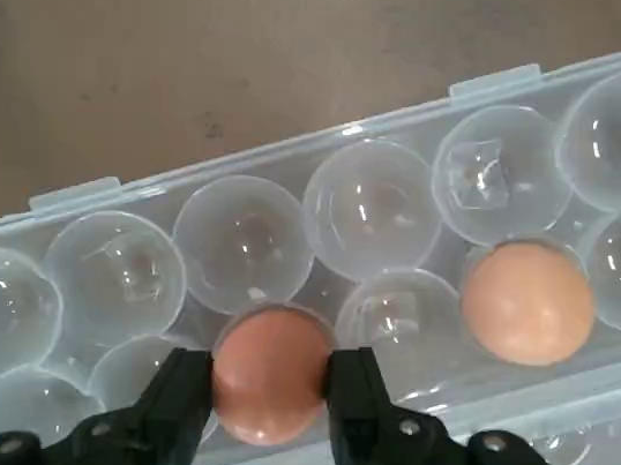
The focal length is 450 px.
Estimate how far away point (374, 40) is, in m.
0.177
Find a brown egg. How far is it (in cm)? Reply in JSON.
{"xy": [526, 298], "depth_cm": 14.6}
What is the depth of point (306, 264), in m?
0.165
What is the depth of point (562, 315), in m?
0.143
